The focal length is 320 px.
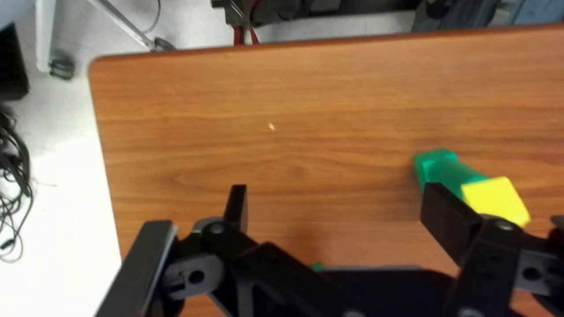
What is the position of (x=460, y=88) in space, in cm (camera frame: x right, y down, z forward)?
(17.0, -6.8, 30.9)

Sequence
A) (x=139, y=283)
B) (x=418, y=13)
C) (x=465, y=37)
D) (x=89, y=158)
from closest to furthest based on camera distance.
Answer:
(x=139, y=283)
(x=465, y=37)
(x=418, y=13)
(x=89, y=158)

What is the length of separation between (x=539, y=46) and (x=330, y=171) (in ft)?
0.72

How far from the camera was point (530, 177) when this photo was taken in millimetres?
318

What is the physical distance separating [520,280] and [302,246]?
0.26 meters

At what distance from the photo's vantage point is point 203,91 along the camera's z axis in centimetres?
33.2

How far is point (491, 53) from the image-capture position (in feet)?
0.98

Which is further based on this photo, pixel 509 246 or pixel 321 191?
pixel 321 191

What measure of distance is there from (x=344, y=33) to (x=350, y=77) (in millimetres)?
729

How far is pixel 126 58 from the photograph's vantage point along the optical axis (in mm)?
331

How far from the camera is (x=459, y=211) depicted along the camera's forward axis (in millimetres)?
130

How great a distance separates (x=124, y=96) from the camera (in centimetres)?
33.8

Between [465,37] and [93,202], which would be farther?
[93,202]

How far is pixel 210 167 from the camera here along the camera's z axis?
346 mm

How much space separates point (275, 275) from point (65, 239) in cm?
146.8

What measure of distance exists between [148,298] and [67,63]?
4.127 feet

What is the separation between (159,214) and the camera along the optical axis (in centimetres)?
36.1

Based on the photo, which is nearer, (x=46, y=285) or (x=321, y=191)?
(x=321, y=191)

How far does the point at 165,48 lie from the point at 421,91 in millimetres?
912

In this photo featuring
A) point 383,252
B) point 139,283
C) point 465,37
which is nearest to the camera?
point 139,283

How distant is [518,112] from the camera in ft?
1.01

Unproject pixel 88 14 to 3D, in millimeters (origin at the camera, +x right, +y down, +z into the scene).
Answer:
(-626, -468, 1045)

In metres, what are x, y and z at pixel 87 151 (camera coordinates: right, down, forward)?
(-0.698, -0.027, 1.160)
